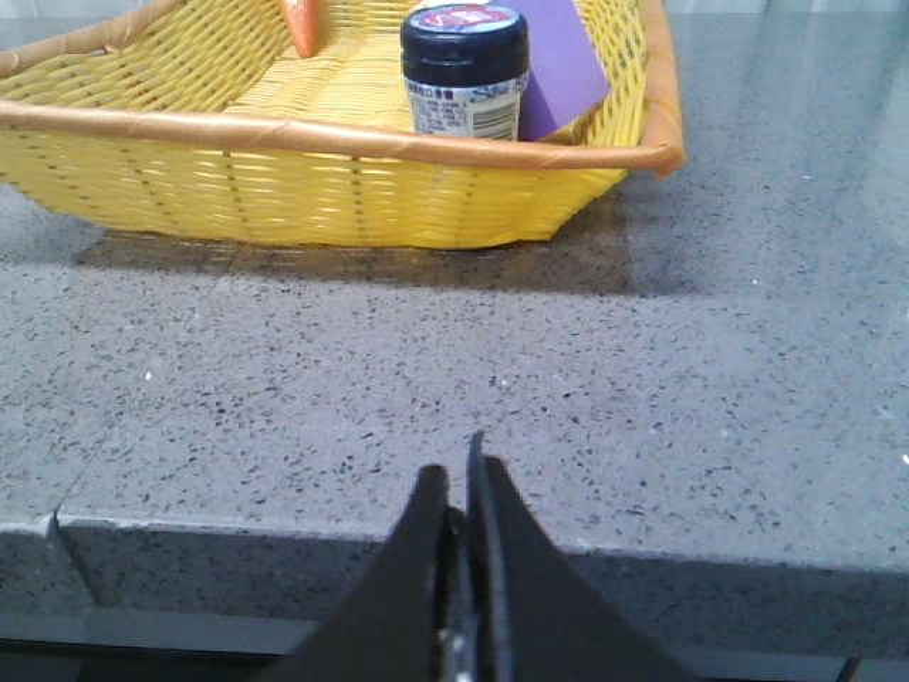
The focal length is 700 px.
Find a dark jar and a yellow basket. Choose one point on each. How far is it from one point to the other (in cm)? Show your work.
Dark jar: pixel (465, 64), depth ≈ 24.8 cm
Yellow basket: pixel (328, 186), depth ≈ 25.1 cm
Offset in the image plane ≈ 6.5 cm
Depth offset = 25.1 - 24.8 = 0.3 cm
Distance = sqrt(offset in the image plane^2 + depth offset^2) = sqrt(6.5^2 + 0.3^2) = 6.5 cm
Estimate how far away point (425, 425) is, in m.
0.21
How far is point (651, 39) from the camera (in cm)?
32.2
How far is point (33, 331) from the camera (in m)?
0.25
